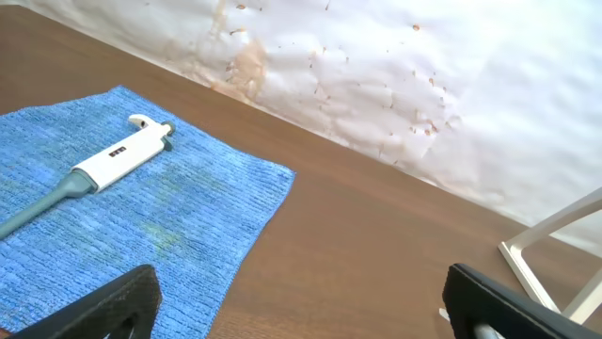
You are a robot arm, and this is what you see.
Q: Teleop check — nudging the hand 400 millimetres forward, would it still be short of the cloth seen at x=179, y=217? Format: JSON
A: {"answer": false}
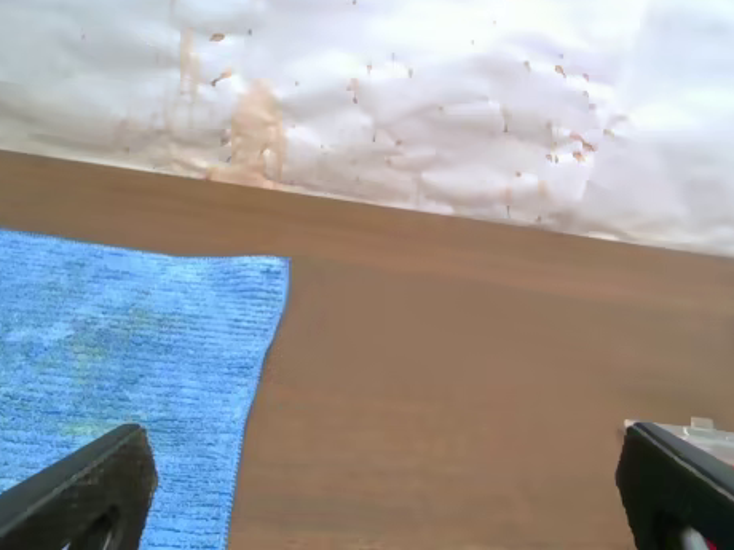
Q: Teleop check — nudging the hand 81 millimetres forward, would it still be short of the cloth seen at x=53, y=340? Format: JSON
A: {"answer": true}
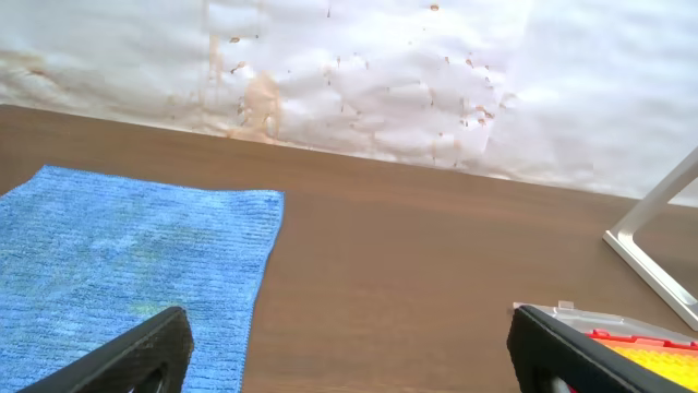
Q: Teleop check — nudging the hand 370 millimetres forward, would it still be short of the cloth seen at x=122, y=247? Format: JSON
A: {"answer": false}
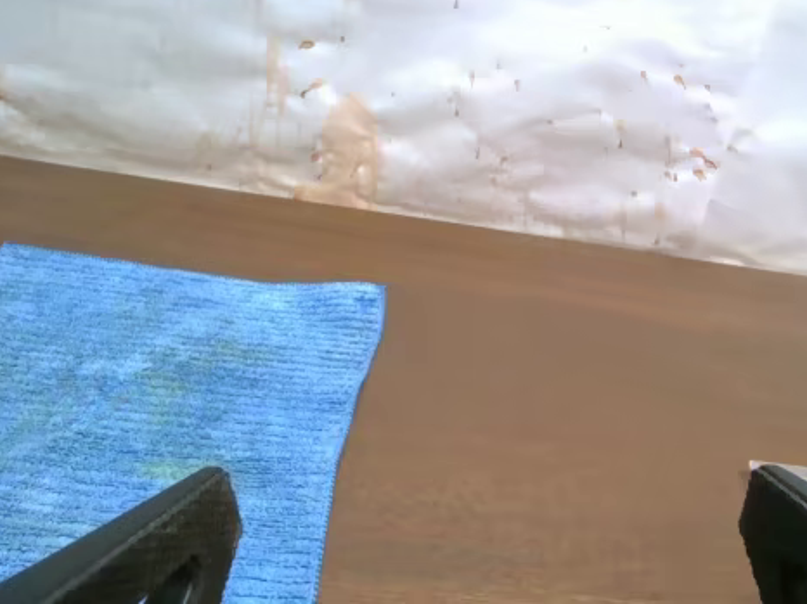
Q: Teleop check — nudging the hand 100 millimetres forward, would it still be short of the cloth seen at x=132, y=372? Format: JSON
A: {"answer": true}
